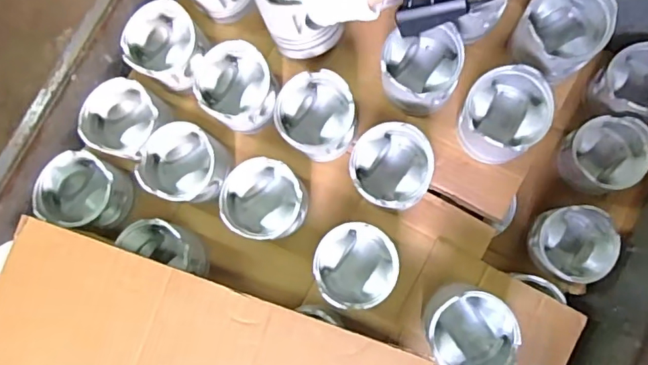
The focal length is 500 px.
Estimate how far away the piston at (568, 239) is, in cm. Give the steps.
Opposite edges: (527, 244), (621, 244)
True size ~ 12.1 cm
Apparent size = 621 - 527 = 94 px
Depth = focal length * true size / apparent size = 500 * 12.1 / 94 = 64.4 cm
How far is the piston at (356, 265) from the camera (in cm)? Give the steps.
Opposite edges: (356, 221), (356, 310)
True size ~ 10.2 cm
Apparent size = 310 - 221 = 89 px
Depth = focal length * true size / apparent size = 500 * 10.2 / 89 = 57.3 cm
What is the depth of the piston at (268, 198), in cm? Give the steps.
Opposite edges: (218, 198), (307, 198)
True size ~ 10.7 cm
Apparent size = 307 - 218 = 89 px
Depth = focal length * true size / apparent size = 500 * 10.7 / 89 = 60.1 cm
